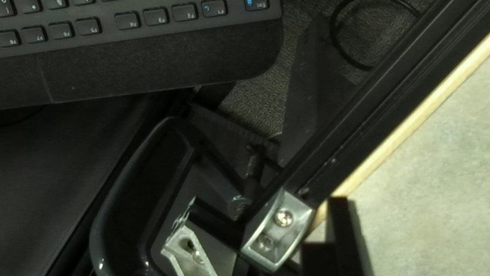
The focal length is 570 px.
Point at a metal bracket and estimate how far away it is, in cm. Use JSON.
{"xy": [280, 225], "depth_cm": 26.2}
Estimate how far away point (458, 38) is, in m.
0.22
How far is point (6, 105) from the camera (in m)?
0.45
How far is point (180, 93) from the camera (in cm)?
116.3
